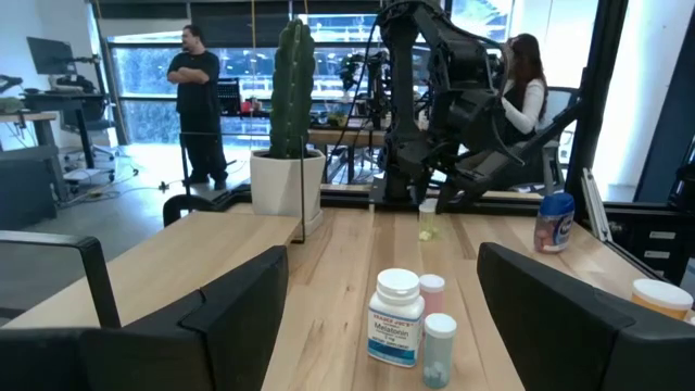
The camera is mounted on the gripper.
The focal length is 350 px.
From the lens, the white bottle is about 31.3 cm away.
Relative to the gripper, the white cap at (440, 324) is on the right.
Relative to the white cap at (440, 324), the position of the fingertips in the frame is higher.
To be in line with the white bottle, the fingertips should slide 3.0 cm right.
